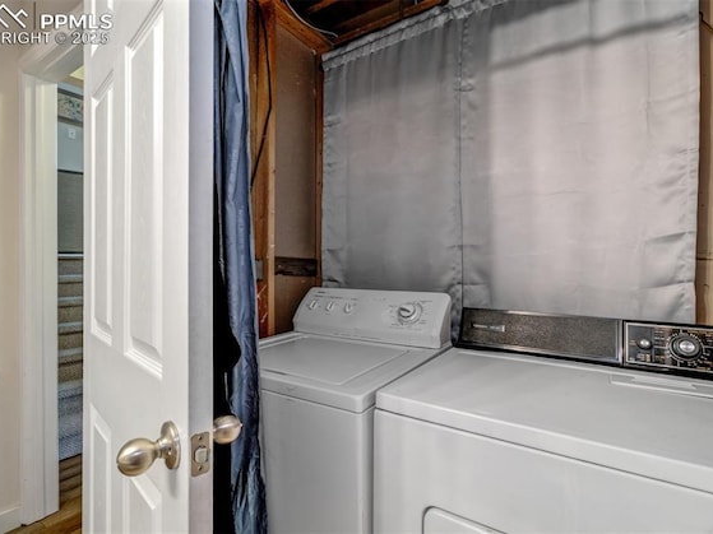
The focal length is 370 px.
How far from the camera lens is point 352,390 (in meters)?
0.97

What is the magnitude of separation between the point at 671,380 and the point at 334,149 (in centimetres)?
169

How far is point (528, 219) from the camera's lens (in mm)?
1471

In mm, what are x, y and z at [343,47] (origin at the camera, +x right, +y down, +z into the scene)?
(-66, -1162, 1949)

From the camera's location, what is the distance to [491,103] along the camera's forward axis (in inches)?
61.2

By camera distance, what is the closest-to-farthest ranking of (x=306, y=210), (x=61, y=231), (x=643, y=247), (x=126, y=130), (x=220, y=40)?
(x=126, y=130) < (x=220, y=40) < (x=643, y=247) < (x=306, y=210) < (x=61, y=231)

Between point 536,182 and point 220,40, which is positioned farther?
point 536,182

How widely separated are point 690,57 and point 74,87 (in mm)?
3222

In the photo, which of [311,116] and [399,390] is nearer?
[399,390]

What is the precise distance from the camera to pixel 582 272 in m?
1.37

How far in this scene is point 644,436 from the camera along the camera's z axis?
0.71 meters

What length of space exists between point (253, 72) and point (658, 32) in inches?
62.6

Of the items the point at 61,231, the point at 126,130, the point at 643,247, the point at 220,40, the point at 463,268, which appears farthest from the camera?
the point at 61,231

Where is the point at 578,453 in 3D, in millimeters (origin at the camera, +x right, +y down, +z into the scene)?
(427, 358, 701)

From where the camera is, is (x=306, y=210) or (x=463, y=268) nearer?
(x=463, y=268)

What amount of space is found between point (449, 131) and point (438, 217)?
384 mm

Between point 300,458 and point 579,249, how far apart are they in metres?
1.21

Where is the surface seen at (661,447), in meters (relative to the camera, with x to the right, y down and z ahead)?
(0.56, 0.33, 0.67)

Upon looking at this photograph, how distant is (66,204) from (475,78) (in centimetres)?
259

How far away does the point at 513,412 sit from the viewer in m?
0.82

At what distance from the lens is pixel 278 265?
1.83 m

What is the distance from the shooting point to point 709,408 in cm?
85

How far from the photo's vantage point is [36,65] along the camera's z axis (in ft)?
5.49
